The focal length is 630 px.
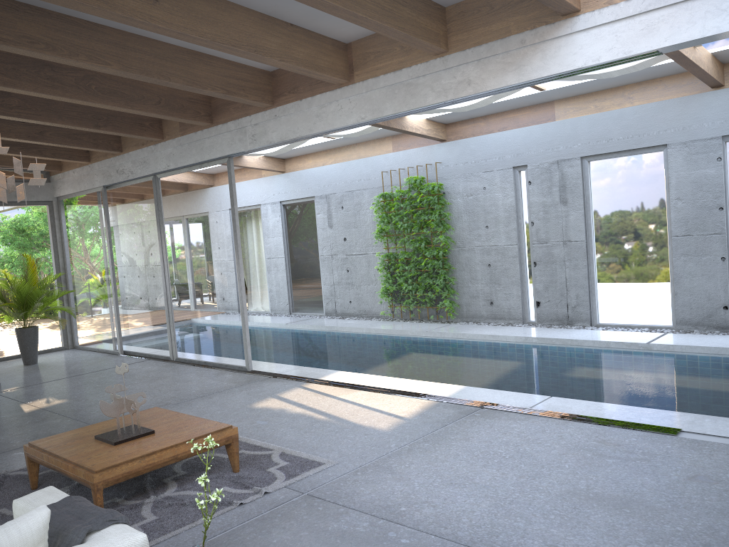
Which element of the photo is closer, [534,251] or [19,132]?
[19,132]

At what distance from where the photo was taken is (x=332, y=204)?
1261cm

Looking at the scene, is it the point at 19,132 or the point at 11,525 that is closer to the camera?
the point at 11,525

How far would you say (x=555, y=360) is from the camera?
7576 mm

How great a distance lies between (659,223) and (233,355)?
6.00 meters

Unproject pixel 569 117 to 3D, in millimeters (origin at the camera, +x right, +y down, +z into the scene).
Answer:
(3009, -2287, 9283)

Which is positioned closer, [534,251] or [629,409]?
[629,409]

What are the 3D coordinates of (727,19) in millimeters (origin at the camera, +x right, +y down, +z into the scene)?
(2328, -1626, 4044)

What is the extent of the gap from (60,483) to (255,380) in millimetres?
3095

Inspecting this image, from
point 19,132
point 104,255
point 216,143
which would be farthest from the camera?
point 104,255

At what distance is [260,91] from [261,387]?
10.8 ft

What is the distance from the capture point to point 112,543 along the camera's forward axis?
245cm

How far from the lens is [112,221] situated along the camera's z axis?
10191 mm

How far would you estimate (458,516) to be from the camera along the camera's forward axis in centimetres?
357

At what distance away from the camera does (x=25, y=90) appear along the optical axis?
6230 millimetres

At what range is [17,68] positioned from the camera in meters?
6.18

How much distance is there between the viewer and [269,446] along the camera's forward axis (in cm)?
502

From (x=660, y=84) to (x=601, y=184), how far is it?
150 cm

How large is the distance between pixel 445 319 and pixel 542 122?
12.0 feet

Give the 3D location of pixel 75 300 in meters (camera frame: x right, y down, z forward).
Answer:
(-5.13, 0.47, 11.22)

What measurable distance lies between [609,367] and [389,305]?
5.17 metres

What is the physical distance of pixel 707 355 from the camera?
720cm

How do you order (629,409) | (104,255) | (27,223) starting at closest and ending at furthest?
1. (629,409)
2. (104,255)
3. (27,223)
